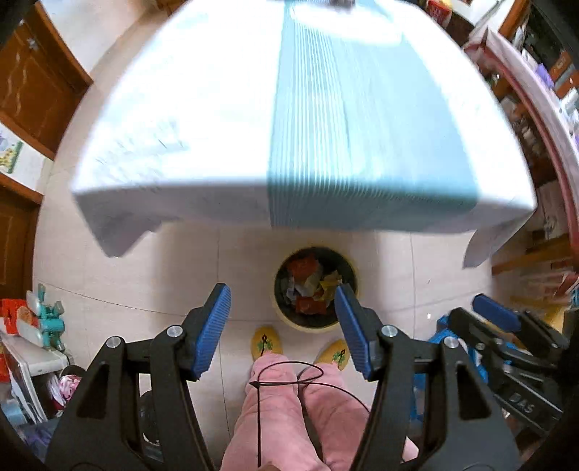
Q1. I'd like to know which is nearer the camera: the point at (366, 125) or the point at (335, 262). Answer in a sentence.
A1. In the comparison between the point at (366, 125) and the point at (335, 262), the closer to the camera is the point at (366, 125).

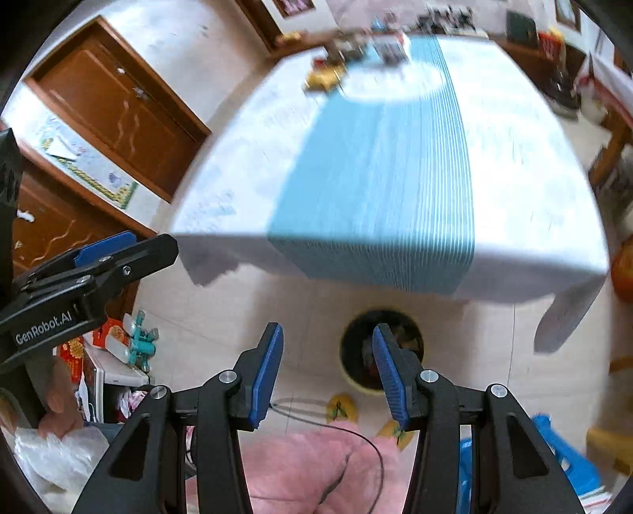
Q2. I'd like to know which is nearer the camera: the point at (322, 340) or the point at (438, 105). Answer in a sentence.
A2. In the comparison between the point at (322, 340) and the point at (438, 105), the closer to the camera is the point at (438, 105).

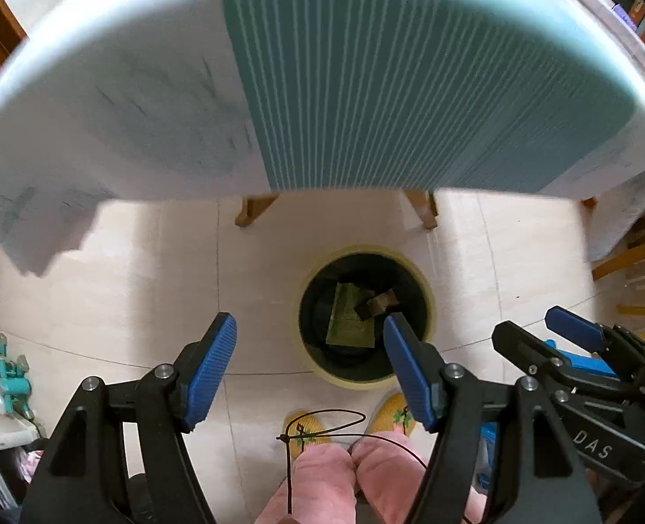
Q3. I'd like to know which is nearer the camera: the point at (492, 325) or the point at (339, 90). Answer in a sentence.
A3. In the comparison between the point at (492, 325) and the point at (339, 90), the closer to the camera is the point at (339, 90).

